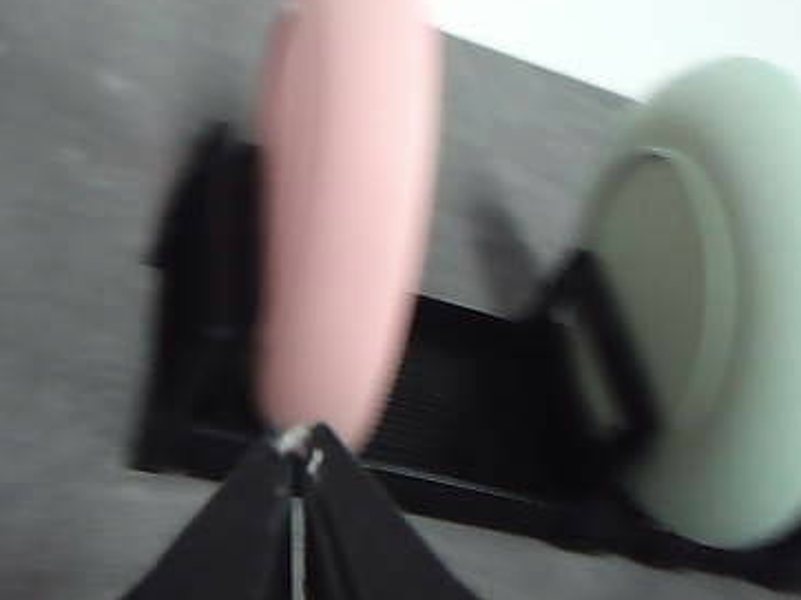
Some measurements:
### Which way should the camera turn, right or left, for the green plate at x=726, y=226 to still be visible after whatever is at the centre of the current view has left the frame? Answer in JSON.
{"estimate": "right"}

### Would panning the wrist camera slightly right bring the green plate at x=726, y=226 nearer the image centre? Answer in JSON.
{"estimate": "yes"}

